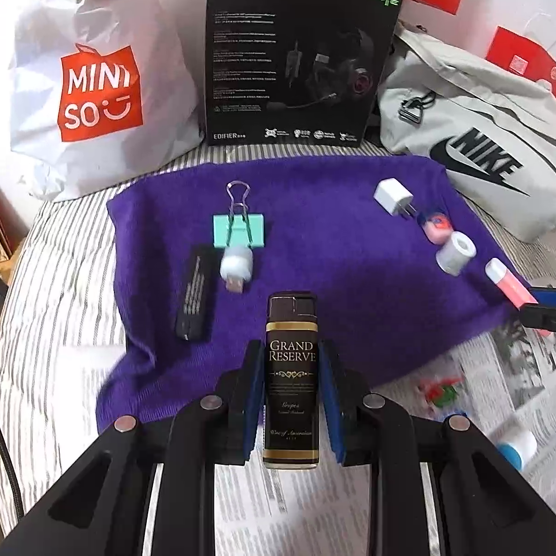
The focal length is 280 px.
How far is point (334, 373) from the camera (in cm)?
9.7
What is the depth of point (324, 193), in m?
0.283
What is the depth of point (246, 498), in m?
0.133
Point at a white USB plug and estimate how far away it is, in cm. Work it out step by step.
Position in the image: (237, 264)
Opposite edges: (235, 292), (237, 245)
Size in the image = √((237 - 235)² + (292 - 245)²) = 47 px
True size ≈ 3.5 cm
Depth = focal length × true size / size in the image = 280 × 3.5 / 47 = 20.9 cm
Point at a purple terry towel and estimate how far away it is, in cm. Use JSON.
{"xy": [391, 310], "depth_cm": 21.7}
